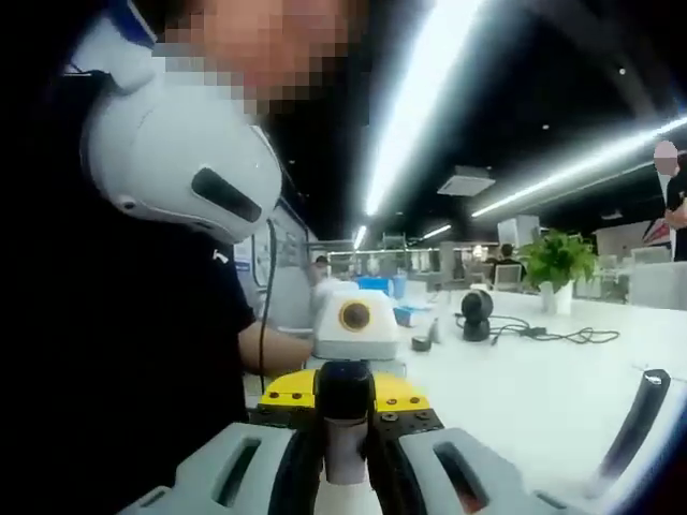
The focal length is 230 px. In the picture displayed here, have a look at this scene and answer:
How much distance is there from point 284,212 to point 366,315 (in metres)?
4.134

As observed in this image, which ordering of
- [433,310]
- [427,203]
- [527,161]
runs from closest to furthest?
[433,310]
[527,161]
[427,203]

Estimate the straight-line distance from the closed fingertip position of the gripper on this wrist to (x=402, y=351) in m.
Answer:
0.451

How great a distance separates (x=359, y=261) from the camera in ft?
17.890

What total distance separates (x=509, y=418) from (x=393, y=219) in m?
5.447

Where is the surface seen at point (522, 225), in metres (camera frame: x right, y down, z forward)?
(3.403, -0.774, 3.629)

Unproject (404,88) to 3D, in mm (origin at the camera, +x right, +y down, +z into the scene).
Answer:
(444, -1559, 1532)

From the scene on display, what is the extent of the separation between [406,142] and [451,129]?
1.989 ft

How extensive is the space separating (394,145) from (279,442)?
9.581 feet

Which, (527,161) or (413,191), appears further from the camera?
(413,191)

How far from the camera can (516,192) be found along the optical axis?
3.219 meters

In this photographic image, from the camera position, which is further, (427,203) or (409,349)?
(427,203)

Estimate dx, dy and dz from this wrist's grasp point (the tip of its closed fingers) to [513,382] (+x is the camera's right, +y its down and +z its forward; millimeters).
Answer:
(266, 151, 153)

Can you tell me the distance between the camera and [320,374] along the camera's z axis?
0.096 m

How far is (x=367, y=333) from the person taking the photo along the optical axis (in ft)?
0.630

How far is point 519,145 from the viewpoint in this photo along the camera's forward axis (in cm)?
216.8

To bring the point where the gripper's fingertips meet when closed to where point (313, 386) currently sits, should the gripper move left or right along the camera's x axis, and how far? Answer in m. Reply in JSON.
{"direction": "left", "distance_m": 0.028}

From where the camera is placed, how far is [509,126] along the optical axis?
6.120ft

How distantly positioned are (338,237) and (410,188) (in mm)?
2364

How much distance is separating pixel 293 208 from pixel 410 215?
2.688 metres

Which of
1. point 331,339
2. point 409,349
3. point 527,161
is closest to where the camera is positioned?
point 331,339

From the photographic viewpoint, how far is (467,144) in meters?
2.453

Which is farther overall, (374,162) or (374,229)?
(374,229)

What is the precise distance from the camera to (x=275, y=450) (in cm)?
4.4

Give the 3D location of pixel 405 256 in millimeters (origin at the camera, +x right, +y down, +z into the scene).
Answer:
(1213, -168, 5291)

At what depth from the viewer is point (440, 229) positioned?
198.08 inches

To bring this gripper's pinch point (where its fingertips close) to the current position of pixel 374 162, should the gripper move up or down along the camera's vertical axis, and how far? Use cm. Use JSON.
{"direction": "up", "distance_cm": 151.7}
